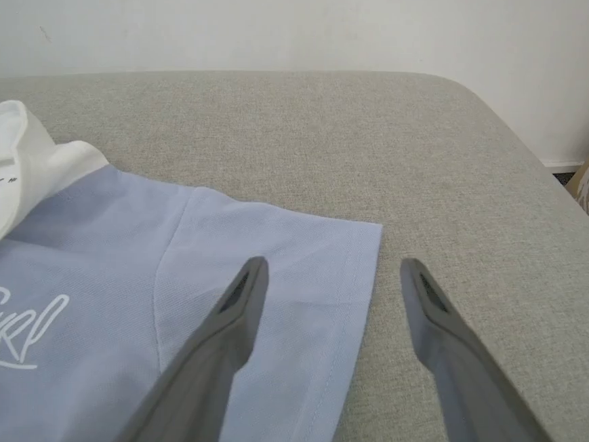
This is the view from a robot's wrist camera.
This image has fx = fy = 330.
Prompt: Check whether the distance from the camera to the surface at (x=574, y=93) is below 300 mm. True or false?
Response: False.

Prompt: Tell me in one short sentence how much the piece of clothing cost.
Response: The photo can't show what the clothing cost.

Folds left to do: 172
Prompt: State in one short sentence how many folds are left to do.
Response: There are 172 folds left to do.

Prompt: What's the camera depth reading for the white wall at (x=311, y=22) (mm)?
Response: Looks like 497 mm.

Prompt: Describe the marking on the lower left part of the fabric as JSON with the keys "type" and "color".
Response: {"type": "cursive lettering", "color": "white"}

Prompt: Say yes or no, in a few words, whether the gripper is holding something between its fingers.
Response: No, nothing is gripped.

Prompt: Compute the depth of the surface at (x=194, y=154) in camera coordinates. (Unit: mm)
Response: Approximately 270 mm.

